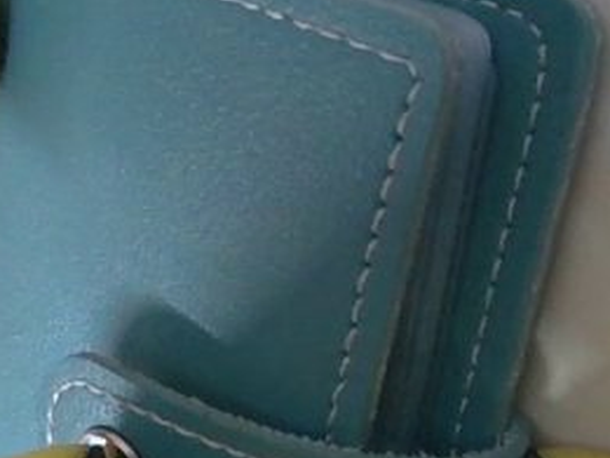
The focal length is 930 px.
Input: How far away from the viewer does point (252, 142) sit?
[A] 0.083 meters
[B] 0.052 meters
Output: A
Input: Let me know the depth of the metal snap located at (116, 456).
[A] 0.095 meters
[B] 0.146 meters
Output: A
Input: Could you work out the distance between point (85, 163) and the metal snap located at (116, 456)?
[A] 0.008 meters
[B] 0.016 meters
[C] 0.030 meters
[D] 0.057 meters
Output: C
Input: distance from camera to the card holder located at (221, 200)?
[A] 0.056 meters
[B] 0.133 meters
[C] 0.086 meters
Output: C
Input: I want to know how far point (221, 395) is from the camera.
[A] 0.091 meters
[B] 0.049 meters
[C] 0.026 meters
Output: A
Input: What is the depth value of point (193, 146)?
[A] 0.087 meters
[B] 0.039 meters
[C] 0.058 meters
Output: A
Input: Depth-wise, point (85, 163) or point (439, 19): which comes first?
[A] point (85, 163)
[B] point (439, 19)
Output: B
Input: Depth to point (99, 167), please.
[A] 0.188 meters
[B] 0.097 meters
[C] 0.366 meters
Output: B
